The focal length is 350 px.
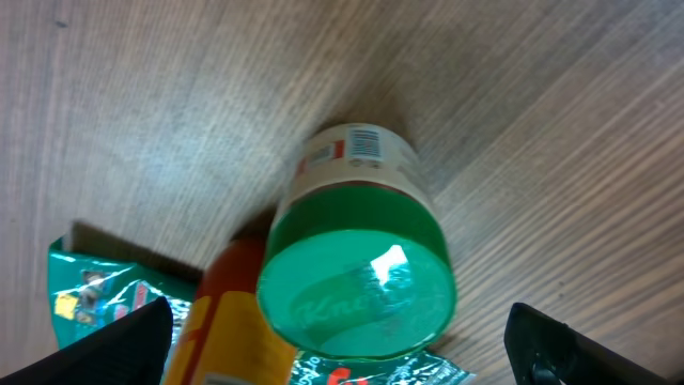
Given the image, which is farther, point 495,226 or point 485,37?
point 495,226

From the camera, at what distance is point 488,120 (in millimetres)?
164

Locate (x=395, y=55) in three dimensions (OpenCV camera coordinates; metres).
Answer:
(0.025, -0.059, 0.151)

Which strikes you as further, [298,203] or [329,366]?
[329,366]

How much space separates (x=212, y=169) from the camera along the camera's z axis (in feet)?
0.613

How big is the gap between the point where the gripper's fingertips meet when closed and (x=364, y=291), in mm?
14

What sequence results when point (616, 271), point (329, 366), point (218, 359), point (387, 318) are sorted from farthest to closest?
point (329, 366) > point (616, 271) > point (218, 359) > point (387, 318)

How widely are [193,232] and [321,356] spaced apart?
12.5cm

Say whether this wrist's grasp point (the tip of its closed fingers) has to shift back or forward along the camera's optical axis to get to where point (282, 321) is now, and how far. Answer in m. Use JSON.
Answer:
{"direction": "forward", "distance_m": 0.020}

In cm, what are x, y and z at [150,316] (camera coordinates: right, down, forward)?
(-4.6, 3.0, 8.4)

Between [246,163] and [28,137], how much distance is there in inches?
4.57

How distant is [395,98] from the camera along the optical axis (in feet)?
0.529

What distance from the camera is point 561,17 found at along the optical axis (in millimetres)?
140

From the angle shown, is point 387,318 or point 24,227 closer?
point 387,318

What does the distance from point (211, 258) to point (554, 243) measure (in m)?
0.210

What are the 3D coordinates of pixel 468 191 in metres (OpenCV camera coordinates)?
(0.070, 0.000, 0.186)

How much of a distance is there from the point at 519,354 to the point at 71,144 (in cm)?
22.2

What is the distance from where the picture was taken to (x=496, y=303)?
232 millimetres

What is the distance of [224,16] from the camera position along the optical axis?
0.146 metres

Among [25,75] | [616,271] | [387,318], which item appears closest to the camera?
[387,318]

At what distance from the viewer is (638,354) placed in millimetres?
253

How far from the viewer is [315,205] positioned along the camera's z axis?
107mm

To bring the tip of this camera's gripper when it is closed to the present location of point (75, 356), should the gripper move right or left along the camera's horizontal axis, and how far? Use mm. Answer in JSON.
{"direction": "left", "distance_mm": 48}

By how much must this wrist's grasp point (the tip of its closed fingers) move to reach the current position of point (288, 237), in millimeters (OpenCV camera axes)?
(-15, -21, 7)

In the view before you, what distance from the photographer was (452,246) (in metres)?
0.207

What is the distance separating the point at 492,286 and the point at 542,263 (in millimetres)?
33

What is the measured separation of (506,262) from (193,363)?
179 millimetres
